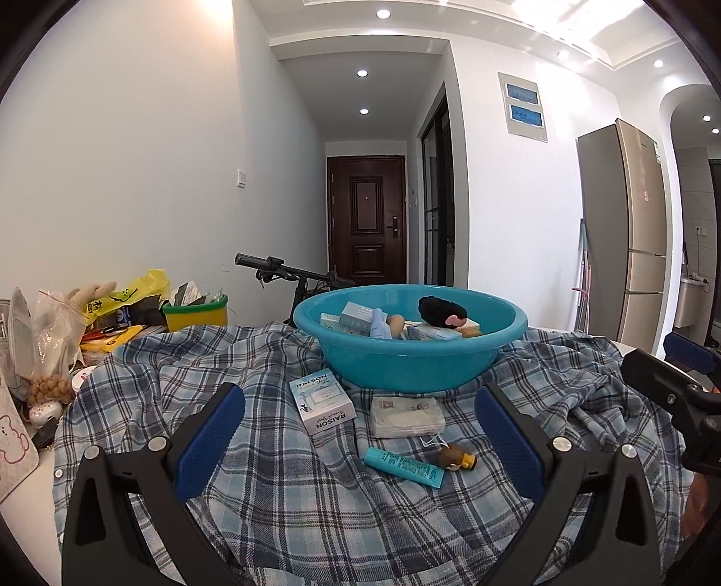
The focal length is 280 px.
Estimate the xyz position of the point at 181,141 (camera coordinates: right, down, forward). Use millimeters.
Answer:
(-657, -597, 727)

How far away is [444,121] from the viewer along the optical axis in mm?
2100

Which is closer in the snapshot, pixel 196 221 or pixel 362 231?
pixel 196 221

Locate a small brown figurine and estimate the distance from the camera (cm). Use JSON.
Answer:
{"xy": [456, 456], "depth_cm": 20.4}

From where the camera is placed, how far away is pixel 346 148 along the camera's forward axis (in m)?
3.863

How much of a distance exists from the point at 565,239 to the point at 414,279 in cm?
237.3

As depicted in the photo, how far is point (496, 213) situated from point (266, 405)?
1676 millimetres

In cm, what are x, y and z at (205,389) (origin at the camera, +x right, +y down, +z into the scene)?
(-21.4, 11.8, 32.8)

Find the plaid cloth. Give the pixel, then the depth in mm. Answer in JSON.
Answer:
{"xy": [289, 510], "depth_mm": 164}

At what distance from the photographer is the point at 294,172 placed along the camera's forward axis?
88.75 inches

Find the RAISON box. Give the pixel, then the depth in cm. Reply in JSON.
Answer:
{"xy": [322, 400], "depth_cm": 28.7}

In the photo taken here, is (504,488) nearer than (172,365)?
Yes

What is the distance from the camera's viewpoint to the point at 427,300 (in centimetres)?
39.8

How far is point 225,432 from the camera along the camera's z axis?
0.086m

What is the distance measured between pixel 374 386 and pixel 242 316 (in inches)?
48.88

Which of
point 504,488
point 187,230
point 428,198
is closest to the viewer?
point 504,488

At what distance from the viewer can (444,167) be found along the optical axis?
232.3 centimetres

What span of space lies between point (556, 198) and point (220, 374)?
2031 mm

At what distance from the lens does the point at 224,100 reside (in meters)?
0.937

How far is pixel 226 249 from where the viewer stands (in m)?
1.195
